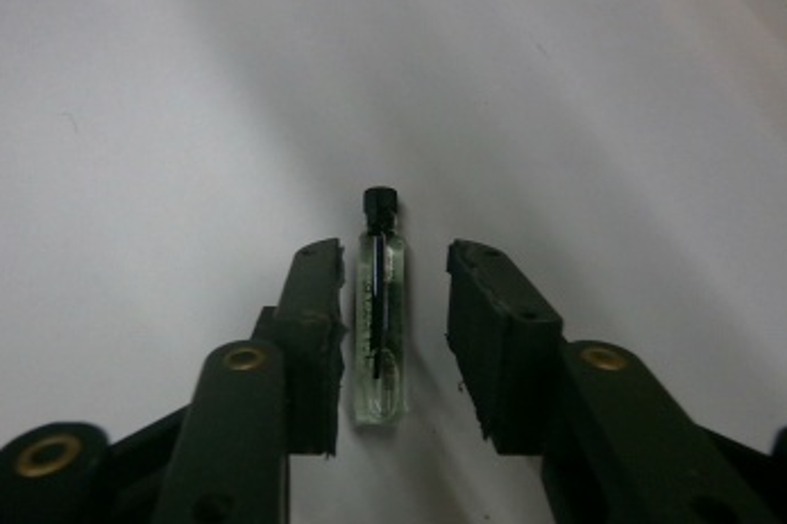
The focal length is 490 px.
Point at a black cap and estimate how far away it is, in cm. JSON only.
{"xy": [382, 200], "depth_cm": 11.5}
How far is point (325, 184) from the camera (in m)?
0.123
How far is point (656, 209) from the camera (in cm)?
12.4
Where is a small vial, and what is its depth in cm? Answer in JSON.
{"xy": [382, 266], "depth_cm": 11.1}
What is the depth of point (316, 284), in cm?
8.3
